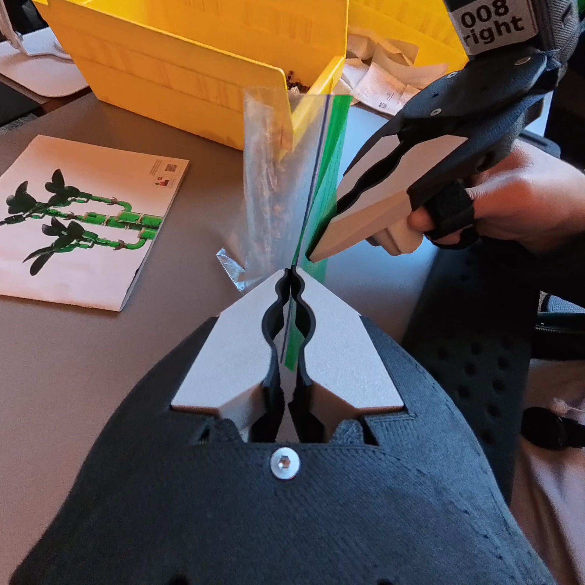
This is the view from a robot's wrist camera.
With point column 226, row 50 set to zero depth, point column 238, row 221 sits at -12 centimeters.
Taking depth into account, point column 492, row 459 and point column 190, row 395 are 22 centimeters apart.
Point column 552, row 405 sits 21 centimeters from the camera.
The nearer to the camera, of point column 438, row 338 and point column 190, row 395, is point column 190, row 395.
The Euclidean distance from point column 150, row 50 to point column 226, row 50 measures 21 centimeters.
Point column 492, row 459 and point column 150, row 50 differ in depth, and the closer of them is point column 492, row 459.
